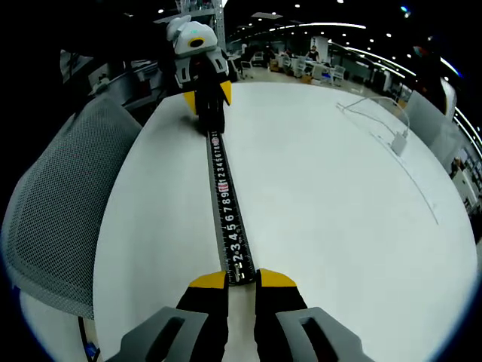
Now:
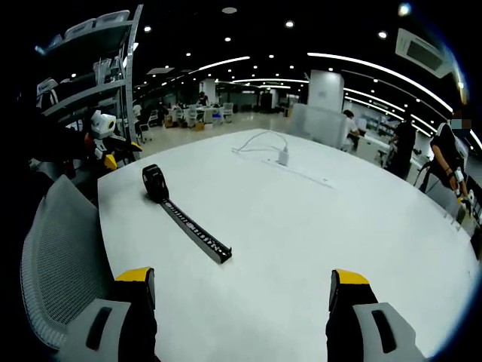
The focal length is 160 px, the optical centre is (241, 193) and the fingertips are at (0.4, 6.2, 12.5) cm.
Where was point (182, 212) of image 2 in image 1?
[226, 160]
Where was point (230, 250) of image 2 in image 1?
[253, 270]
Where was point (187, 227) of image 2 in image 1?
[216, 188]
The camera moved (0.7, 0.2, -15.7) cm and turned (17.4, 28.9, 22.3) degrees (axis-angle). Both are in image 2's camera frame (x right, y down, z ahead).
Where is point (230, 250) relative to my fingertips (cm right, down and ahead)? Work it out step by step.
Same point in image 1: (253, 270)
Lens distortion: small
With the camera's turn undone = (253, 270) rotated by (-17.4, -28.9, -22.3) degrees = (213, 352)
Parallax in y = 352 - 250 = 102 px
Pixels from centre = 352 - 193 = 159 px
Depth = (focal length * move down - pixels from centre * move ahead) / parallax = (160 * 0.2 - 159 * (-15.7)) / 102 = (32 - (-2496.3)) / 102 = 2528.3 / 102 = 24.8 cm
Right of the camera: about -1.9 cm
Down from the camera: about 9.2 cm
From the fingertips = (right, down, depth) - fingertips = (-1.9, 9.2, 24.8) - (0.4, 6.2, 12.5) = (-2.3, 3.0, 12.3) cm
If I closed now, would that point be between the fingertips? no
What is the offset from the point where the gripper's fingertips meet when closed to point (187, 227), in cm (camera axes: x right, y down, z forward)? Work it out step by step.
Same point in image 1: (216, 188)
Lens distortion: small
With the camera's turn undone = (216, 188) rotated by (-17.4, -28.9, -22.3) degrees = (126, 275)
Parallax in x = 126 - 187 = -61 px
Pixels from centre = 126 - 241 = -115 px
Depth = (focal length * move right - pixels from centre * move ahead) / parallax = (160 * 0.7 - (-115) * (-15.7)) / (-61) = (112 - 1805.5) / (-61) = -1693.5 / (-61) = 27.8 cm
Right of the camera: about -9.9 cm
Down from the camera: about 6.3 cm
From the fingertips = (right, down, depth) - fingertips = (-9.9, 6.3, 27.8) - (0.4, 6.2, 12.5) = (-10.3, 0.1, 15.3) cm
If I closed now, would that point be between the fingertips? no
